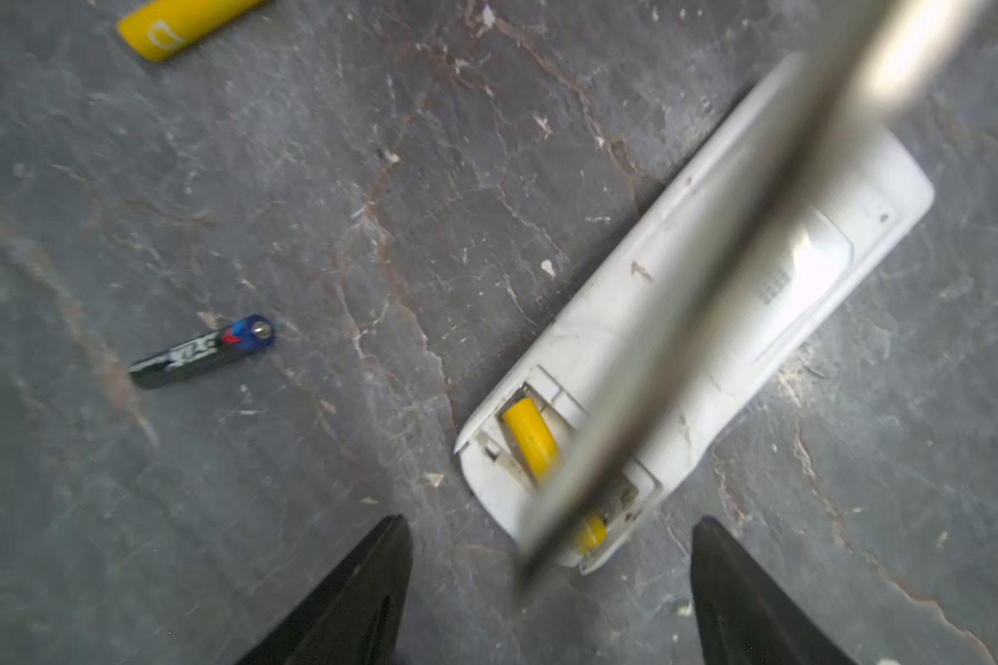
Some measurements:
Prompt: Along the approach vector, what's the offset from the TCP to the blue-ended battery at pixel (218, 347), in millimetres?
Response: 41mm.

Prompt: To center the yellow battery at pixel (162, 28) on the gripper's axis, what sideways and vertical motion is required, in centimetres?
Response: 11.0cm left, then 11.0cm up.

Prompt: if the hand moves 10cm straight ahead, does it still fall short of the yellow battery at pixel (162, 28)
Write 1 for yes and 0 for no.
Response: 0

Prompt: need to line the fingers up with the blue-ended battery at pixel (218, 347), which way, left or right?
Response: Left.

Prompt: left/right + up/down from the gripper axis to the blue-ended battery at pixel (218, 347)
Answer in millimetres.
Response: 100mm left, then 30mm up.

